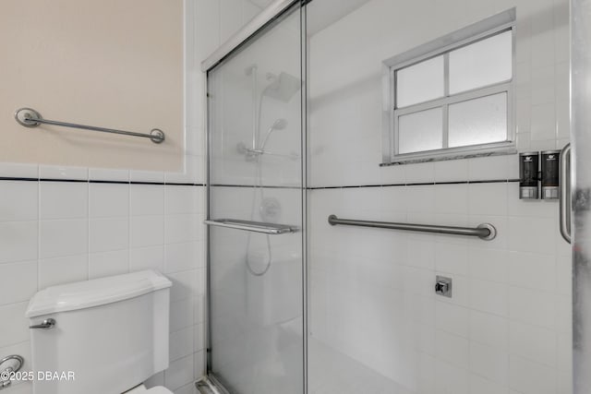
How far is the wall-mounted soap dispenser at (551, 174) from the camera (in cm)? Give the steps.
Opposite edges: (550, 150), (549, 199)
Actual span ≈ 18.0 cm
Apparent span = √((550 − 549)² + (199 − 150)²) = 49 px
Focal length ≈ 260 px
Depth = focal length × actual span / apparent span = 260 × 18.0 / 49 = 95.5 cm
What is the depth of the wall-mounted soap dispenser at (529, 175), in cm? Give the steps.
Opposite edges: (529, 152), (529, 199)
Actual span ≈ 18.3 cm
Apparent span = 199 − 152 = 47 px
Depth = focal length × actual span / apparent span = 260 × 18.3 / 47 = 101.2 cm
